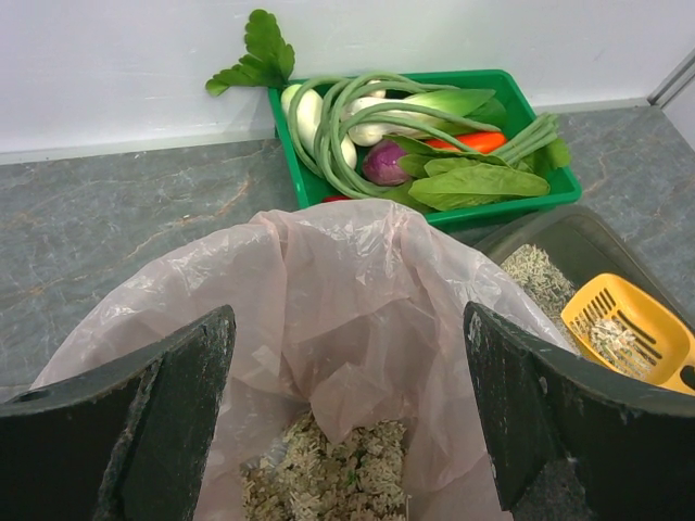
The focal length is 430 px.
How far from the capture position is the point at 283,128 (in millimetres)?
519

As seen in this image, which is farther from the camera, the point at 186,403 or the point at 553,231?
the point at 553,231

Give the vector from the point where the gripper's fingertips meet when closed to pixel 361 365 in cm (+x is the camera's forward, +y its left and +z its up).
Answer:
(15.1, -0.7, -5.4)

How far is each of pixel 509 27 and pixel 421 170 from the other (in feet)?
0.876

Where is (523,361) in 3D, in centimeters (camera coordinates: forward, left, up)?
(9.8, -3.9, -2.3)

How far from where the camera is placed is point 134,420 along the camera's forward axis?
0.082 metres

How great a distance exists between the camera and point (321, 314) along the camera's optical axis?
244 mm

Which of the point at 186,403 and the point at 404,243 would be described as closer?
the point at 186,403

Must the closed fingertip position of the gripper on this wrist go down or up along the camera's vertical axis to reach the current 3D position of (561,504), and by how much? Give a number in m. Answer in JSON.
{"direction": "down", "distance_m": 0.028}

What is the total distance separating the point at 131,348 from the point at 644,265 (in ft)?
1.693

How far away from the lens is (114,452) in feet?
0.246

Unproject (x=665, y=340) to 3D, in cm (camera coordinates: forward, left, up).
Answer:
(40.5, -29.9, -7.6)

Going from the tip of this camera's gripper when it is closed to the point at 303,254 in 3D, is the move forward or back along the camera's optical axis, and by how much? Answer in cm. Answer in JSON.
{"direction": "forward", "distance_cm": 6.4}

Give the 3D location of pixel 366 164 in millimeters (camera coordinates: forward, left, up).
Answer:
(528, -15, 120)

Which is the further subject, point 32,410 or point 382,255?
point 382,255

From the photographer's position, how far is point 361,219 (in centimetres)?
21.0

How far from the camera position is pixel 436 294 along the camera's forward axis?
0.219 m

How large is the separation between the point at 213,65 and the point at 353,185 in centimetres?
22.2

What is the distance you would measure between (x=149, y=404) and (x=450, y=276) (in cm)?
15.2

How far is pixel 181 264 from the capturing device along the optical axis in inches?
7.48

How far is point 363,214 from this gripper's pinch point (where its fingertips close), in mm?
76

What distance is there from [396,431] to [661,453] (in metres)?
0.355

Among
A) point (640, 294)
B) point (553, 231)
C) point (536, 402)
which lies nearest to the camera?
point (536, 402)

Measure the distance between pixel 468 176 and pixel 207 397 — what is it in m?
0.414

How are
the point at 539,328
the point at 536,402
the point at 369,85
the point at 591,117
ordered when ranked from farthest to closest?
1. the point at 591,117
2. the point at 369,85
3. the point at 539,328
4. the point at 536,402

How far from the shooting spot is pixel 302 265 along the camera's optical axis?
21.8cm

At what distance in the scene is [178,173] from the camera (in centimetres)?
53.6
